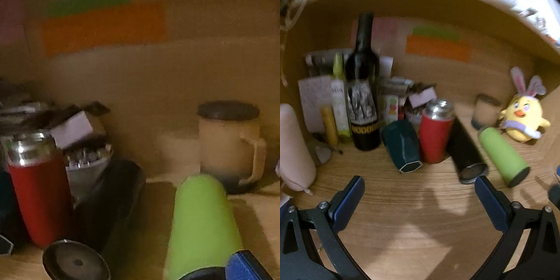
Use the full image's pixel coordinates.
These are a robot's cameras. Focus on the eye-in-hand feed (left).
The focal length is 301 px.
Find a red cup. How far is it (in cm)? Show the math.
Position in the image: (41, 192)
Endpoints: (16, 196), (67, 180)
Size in the image = sqrt((67 - 16)^2 + (196 - 180)^2) = 53 px
True size: about 5.9 cm
Depth = focal length * true size / size in the image = 301 * 5.9 / 53 = 33.5 cm
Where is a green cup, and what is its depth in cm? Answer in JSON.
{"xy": [202, 236], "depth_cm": 22.0}
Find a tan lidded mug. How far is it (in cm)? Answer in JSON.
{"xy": [231, 148], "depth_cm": 35.7}
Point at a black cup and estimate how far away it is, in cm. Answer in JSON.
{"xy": [105, 231], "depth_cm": 26.9}
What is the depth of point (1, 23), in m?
0.483
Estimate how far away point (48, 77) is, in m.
0.499
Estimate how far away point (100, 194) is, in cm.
33.0
